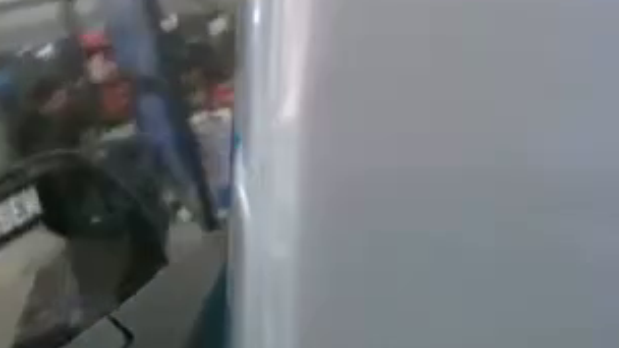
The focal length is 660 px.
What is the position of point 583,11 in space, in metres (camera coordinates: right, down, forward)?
(0.020, -0.012, 0.050)

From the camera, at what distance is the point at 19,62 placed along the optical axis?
4114 millimetres

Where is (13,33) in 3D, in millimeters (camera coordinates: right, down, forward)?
(-1901, -900, 4090)

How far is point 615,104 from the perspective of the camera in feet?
0.168

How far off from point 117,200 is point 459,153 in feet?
1.713

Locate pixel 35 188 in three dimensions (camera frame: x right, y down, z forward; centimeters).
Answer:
(-20.5, 1.1, 48.3)

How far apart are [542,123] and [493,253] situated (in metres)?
0.011

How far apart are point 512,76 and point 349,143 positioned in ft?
0.043

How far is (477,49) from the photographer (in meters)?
0.050

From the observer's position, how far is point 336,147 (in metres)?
0.052

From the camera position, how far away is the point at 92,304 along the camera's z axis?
54.6 cm

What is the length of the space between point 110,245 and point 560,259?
1.747ft

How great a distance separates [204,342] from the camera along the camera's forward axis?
0.076 metres

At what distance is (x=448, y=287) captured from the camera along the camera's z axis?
53 mm

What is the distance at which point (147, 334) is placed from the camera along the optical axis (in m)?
0.069

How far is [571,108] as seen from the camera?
2.01 inches
